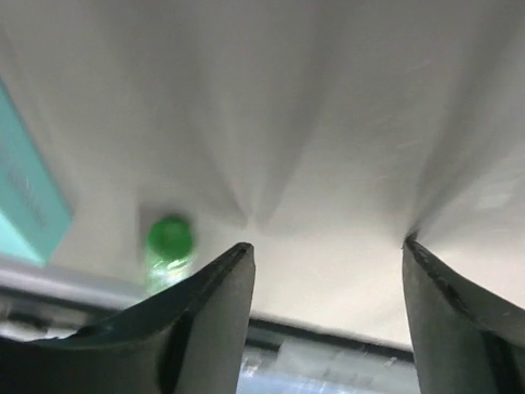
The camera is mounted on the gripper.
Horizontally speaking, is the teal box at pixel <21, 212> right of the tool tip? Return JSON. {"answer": false}
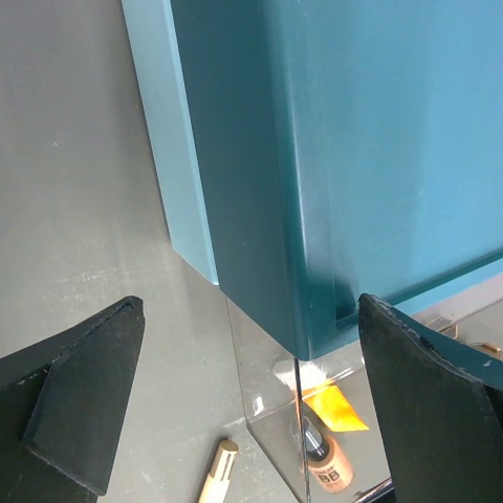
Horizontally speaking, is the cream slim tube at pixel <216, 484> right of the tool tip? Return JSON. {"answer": false}
